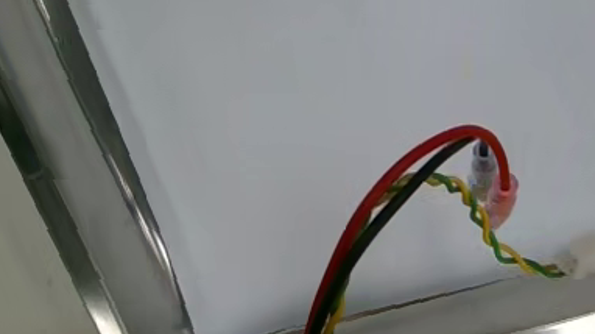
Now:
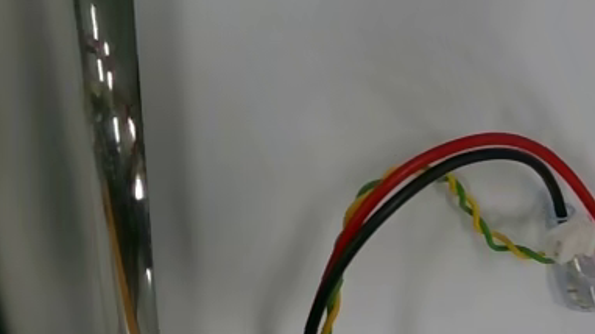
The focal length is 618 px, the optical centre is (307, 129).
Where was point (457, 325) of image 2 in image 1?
[262, 86]
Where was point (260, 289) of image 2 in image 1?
[157, 95]
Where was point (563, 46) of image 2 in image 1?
out of view
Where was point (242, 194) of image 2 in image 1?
[129, 46]
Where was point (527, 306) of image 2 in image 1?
[292, 63]
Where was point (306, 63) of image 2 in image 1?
out of view
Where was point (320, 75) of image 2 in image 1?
out of view
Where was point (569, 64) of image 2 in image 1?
out of view
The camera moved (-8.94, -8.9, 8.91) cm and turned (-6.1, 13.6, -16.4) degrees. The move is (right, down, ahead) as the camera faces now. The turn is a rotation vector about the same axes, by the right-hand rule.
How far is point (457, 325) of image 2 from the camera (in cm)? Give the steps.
Same point in image 1: (262, 86)
Lens distortion: small
Corrected for the turn = (262, 86) rotated by (6.1, -13.6, 16.4) degrees = (134, -17)
Shift in y = -17 - 325 = -342 px
Pixels from centre = -17 - 129 = -146 px
Depth = (focal length * move down - pixels from centre * move ahead) / shift = (618 * (-8.9) - (-146) * 8.91) / (-342) = (-5500.2 - (-1300.86)) / (-342) = -4199.34 / (-342) = 12.3 cm
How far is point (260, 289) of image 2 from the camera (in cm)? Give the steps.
Same point in image 1: (157, 95)
Lens distortion: small
Corrected for the turn = (157, 95) rotated by (6.1, -13.6, 16.4) degrees = (15, -45)
Shift in y = -45 - 289 = -334 px
Pixels from centre = -45 - 129 = -174 px
Depth = (focal length * move down - pixels from centre * move ahead) / shift = (618 * (-8.9) - (-174) * 8.91) / (-334) = (-5500.2 - (-1550.34)) / (-334) = -3949.86 / (-334) = 11.8 cm
